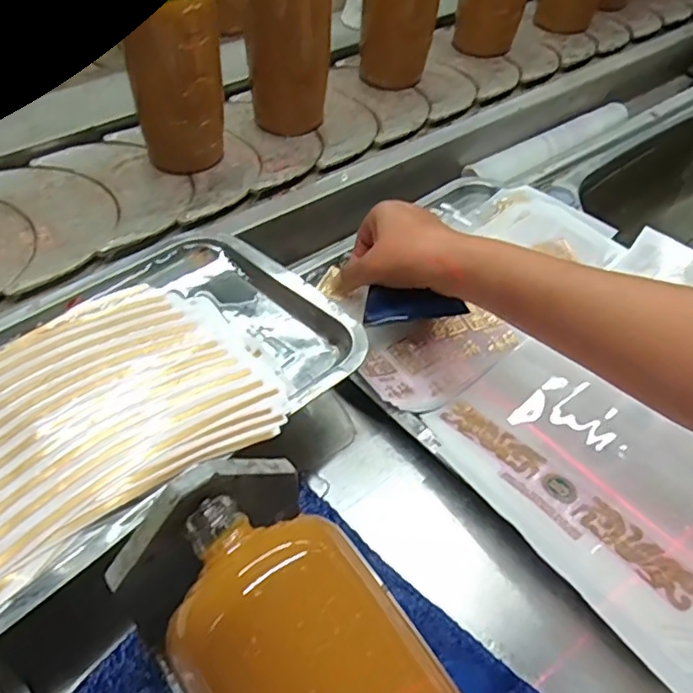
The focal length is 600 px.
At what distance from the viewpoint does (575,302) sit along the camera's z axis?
35.6 centimetres

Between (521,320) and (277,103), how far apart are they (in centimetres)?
38.6

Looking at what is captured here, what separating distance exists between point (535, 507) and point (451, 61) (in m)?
0.615

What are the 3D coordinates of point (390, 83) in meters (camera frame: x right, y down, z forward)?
(0.053, -0.320, 0.722)

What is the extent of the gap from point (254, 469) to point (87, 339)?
192 millimetres

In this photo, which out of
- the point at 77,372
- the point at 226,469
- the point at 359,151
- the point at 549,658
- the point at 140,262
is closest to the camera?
the point at 226,469

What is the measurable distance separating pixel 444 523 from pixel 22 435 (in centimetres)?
26.1

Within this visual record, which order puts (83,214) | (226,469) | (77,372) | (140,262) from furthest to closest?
(83,214), (140,262), (77,372), (226,469)

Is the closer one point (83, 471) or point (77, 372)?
point (83, 471)

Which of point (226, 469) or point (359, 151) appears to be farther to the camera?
point (359, 151)

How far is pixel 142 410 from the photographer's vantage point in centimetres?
36.5

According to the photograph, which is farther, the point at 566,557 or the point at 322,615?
the point at 566,557

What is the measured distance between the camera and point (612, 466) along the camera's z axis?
40.4 cm

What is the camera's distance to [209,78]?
1.745ft

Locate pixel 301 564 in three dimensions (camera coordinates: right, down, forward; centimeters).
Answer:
(-1.7, 8.0, 22.4)

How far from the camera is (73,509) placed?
32.0 cm

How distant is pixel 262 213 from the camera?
21.42 inches

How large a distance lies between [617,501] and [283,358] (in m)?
0.226

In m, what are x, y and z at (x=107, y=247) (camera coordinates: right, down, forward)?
(-0.202, -0.083, 0.491)

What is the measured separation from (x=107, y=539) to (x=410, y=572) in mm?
174

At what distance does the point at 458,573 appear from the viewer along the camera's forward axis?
36.3 centimetres

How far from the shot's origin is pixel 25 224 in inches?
20.30

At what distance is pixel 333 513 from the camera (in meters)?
0.386
